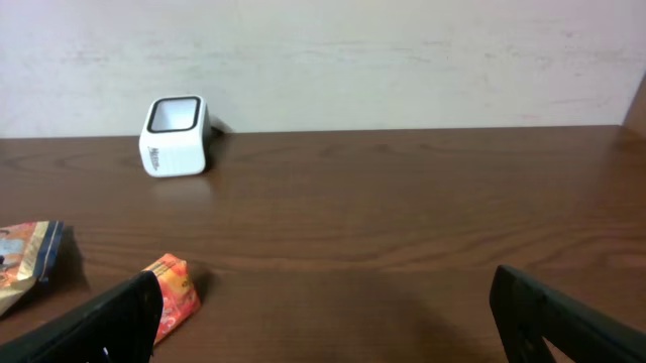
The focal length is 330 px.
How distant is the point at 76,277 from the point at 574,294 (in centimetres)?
46.2

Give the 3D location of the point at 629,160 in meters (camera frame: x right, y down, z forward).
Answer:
(0.457, -0.028, 0.480)

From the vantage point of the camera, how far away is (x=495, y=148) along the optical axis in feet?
1.714

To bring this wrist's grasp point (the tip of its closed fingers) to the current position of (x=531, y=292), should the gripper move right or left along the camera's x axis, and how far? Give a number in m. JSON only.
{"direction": "right", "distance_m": 0.050}

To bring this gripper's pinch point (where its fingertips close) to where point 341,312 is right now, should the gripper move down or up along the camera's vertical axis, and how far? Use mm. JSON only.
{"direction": "down", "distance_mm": 77}

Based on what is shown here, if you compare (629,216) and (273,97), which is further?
(273,97)

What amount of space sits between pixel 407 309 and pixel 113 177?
1.463 feet

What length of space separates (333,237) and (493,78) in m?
0.401

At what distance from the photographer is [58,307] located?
289mm

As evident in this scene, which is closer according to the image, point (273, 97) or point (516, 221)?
point (516, 221)

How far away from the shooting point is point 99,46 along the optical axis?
536mm

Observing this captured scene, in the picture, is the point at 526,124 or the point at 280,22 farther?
the point at 526,124

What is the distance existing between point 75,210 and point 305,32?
0.409 m

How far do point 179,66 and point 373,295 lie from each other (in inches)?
19.03

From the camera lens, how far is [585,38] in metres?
0.507

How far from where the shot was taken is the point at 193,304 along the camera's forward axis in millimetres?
272

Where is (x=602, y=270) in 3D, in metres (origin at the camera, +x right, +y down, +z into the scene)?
(0.265, 0.085, 0.305)

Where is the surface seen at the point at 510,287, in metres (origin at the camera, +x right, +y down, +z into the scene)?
(0.050, 0.029, 0.086)

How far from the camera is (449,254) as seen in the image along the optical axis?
32.8 cm

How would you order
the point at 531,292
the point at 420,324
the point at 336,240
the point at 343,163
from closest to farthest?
1. the point at 531,292
2. the point at 420,324
3. the point at 336,240
4. the point at 343,163

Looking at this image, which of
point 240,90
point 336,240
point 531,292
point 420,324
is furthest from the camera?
point 240,90

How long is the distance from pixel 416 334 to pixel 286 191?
24.3 centimetres

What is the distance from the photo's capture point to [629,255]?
0.320m

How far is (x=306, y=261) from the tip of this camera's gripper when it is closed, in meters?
0.237

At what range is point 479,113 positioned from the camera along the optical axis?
0.569 meters

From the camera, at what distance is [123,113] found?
59.1 cm

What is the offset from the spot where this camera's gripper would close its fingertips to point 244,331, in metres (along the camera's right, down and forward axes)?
(-0.061, 0.088, 0.169)
